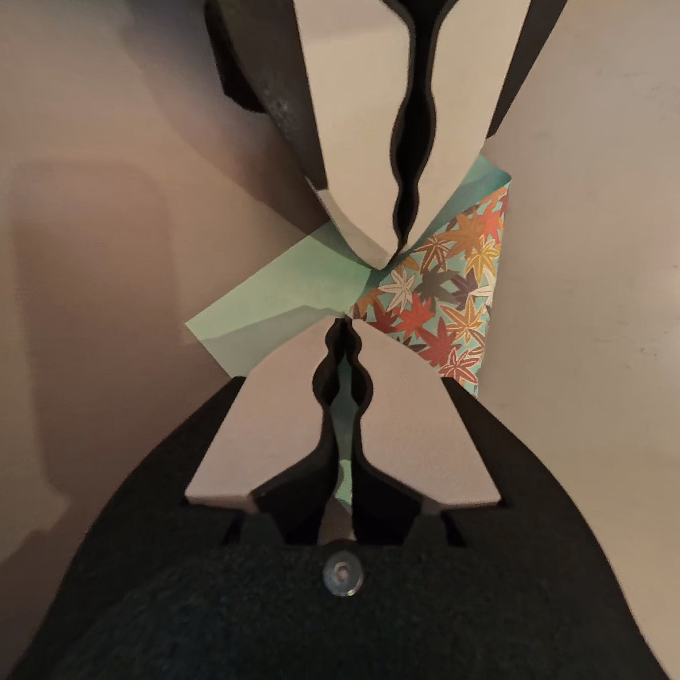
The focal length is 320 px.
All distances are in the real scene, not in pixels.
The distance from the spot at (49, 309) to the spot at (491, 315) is 0.190 meters.
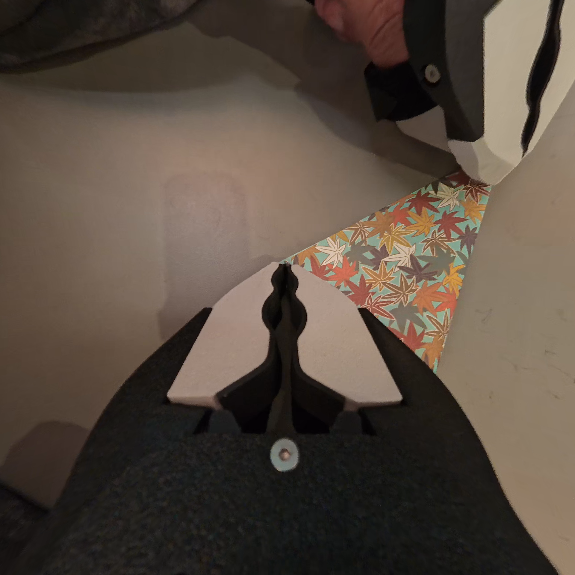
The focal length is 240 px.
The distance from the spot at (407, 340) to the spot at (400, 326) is 0.009 meters.
